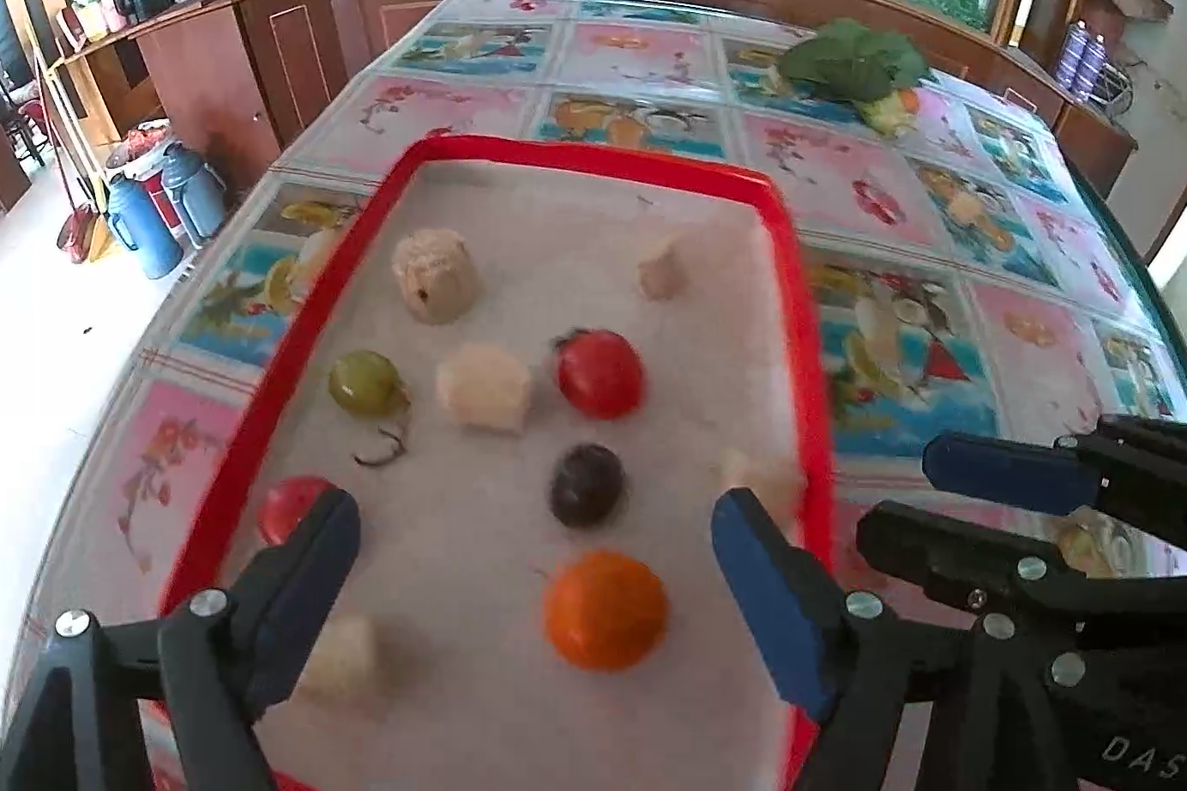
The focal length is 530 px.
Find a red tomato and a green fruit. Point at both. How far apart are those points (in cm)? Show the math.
Red tomato: pixel (600, 375), depth ≈ 17.9 cm
Green fruit: pixel (367, 386), depth ≈ 18.2 cm
Difference in the image plane ≈ 8.3 cm
Depth difference = 18.2 - 17.9 = 0.3 cm
Straight-line distance = √(difference in the image plane² + depth difference²) = √(8.3² + 0.3²) = 8.3 cm
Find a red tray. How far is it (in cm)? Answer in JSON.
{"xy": [224, 503], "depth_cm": 15.6}
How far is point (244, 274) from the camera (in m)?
0.241
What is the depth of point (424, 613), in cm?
15.2
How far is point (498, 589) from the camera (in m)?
0.157
